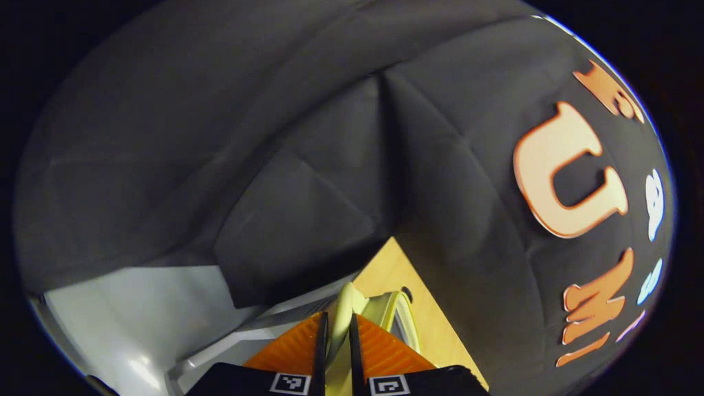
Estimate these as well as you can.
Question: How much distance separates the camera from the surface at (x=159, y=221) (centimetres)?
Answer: The camera sees the surface at (x=159, y=221) at a depth of 41.0 cm.

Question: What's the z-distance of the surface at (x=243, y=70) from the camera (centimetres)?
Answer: In this image, the depth of the surface at (x=243, y=70) is roughly 24.8 cm.

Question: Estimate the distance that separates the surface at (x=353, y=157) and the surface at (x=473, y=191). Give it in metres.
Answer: The surface at (x=353, y=157) and the surface at (x=473, y=191) sit about 0.336 m from each other.

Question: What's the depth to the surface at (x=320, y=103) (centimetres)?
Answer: The z-distance from the camera to the surface at (x=320, y=103) is 45.7 cm.

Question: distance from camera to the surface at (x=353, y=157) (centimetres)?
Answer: The depth of the surface at (x=353, y=157) is 59.3 cm.

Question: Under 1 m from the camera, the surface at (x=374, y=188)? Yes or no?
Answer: yes

